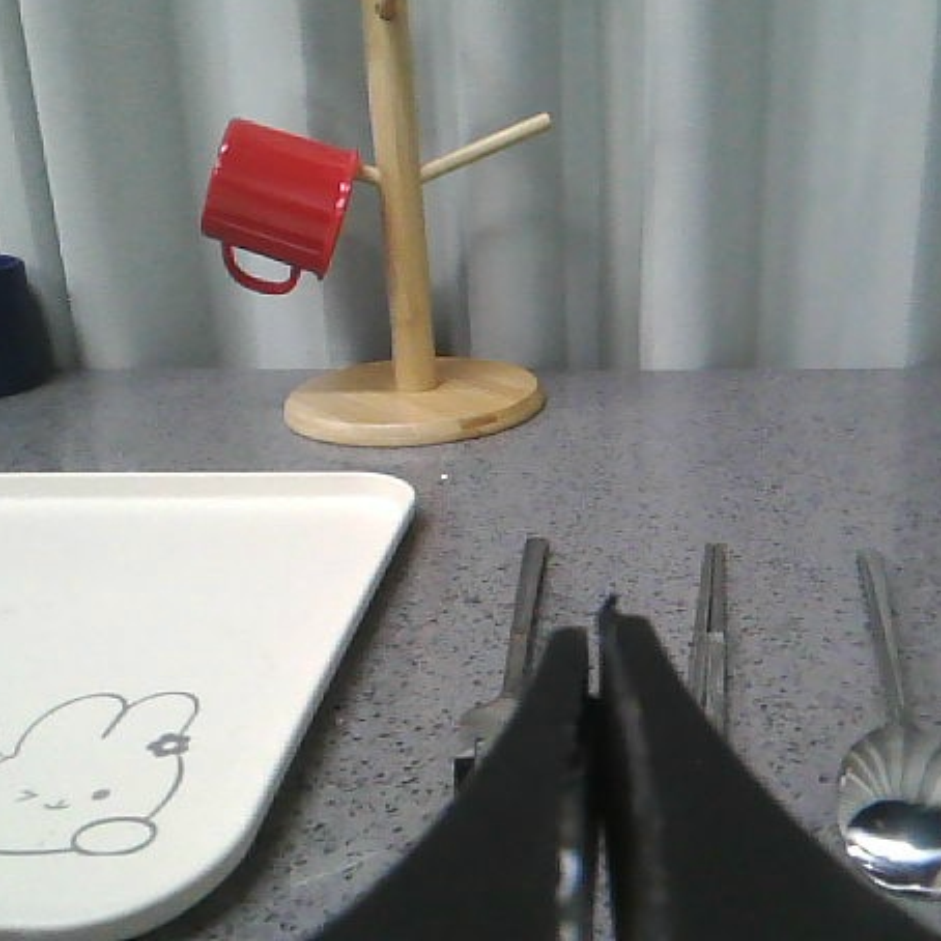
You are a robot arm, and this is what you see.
The gripper's vertical error to the spoon at 913,807, expressed in its own frame, is 10.8 centimetres down.
Along the gripper's pointing direction, the spoon at 913,807 lies ahead of the fingertips by 10.8 centimetres.
With the gripper as reference, the spoon at 913,807 sits to the right.
The TCP must translate sideways to align with the tray at 139,635, by 15.7 centimetres left.
